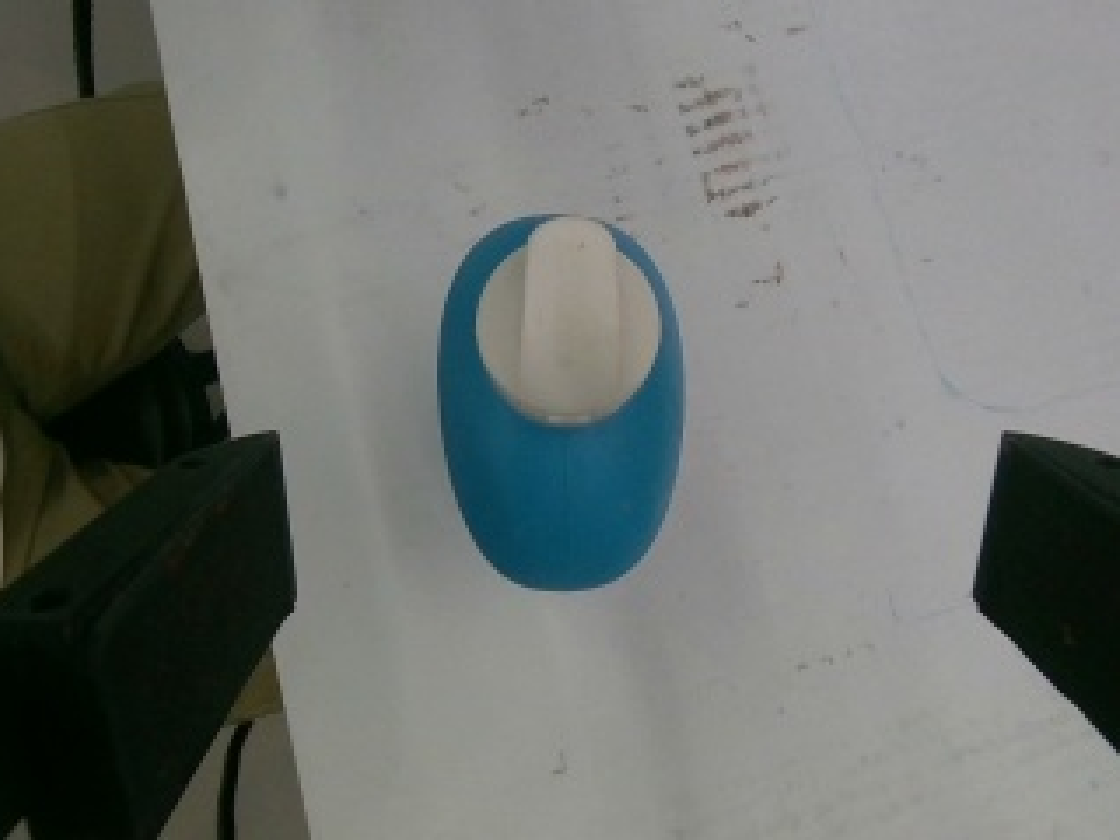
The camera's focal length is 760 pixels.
- breadth of the blue bottle seen at (561, 344) (inches): 2
- the blue bottle seen at (561, 344) z distance from camera (inches): 5
